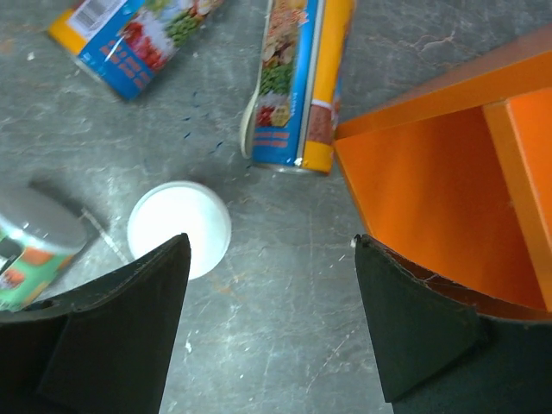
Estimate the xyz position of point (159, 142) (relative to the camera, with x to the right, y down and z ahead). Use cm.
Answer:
(-9.7, -5.5, 28.2)

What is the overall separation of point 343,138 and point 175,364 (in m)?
0.254

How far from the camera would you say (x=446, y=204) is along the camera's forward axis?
332mm

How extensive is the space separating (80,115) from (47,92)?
0.028 m

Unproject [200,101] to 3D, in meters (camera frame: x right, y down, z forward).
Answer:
(-0.064, -0.091, 0.285)

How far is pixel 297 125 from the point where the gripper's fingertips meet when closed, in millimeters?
118

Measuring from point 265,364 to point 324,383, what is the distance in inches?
2.64

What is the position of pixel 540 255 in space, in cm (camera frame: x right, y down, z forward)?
(11.7, 2.1, 14.7)

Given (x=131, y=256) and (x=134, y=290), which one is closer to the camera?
(x=134, y=290)

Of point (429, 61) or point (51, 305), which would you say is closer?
point (51, 305)

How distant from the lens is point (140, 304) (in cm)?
9.5

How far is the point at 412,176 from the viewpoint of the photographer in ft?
1.051

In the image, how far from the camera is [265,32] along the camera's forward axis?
0.291 meters

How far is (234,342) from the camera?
0.313 meters

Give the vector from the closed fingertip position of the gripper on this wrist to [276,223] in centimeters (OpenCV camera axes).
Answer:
(0.2, -0.2, 16.1)

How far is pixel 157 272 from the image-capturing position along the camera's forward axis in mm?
108

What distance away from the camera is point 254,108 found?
28.0cm

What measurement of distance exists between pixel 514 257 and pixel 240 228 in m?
0.295

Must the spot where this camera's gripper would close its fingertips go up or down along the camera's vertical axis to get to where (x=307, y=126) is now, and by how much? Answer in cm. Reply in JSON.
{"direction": "up", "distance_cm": 7.5}

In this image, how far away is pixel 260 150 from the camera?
0.253 m

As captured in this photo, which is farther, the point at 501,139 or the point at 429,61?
the point at 429,61

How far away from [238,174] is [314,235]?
9.2 cm

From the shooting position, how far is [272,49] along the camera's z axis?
0.257m

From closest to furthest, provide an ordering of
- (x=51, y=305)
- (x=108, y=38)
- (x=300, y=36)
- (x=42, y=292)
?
1. (x=51, y=305)
2. (x=108, y=38)
3. (x=300, y=36)
4. (x=42, y=292)

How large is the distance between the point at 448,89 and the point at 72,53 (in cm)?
21.3

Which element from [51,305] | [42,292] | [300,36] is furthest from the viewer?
[42,292]

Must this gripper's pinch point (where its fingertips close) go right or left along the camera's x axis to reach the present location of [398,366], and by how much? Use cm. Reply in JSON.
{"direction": "right", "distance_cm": 3.8}
